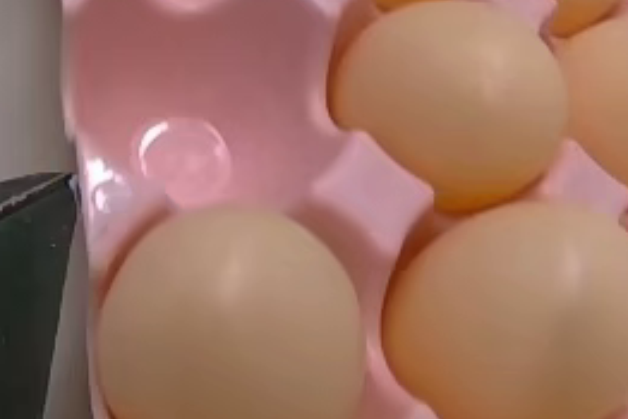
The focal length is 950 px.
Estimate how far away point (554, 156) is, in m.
0.17
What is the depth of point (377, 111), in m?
0.16
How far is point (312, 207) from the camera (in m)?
0.15
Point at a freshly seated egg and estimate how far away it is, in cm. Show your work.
Position in the image: (231, 343)
Endpoints: (94, 350), (365, 350)
Apparent size = 365 - 94 = 271 px
True size ≈ 3.7 cm
Distance from the camera = focal length · true size / apparent size = 950 · 3.7 / 271 = 13.0 cm
